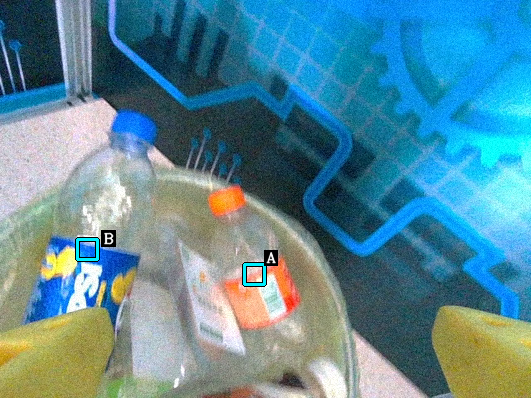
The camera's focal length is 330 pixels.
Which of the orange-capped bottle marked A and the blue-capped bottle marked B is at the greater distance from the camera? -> The orange-capped bottle
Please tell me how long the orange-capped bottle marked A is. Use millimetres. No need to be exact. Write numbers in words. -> One hundred fifteen millimetres
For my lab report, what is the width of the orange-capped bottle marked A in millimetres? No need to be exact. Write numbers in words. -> Fifty-seven millimetres
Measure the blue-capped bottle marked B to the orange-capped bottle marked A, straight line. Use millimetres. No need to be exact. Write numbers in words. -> One hundred twenty millimetres
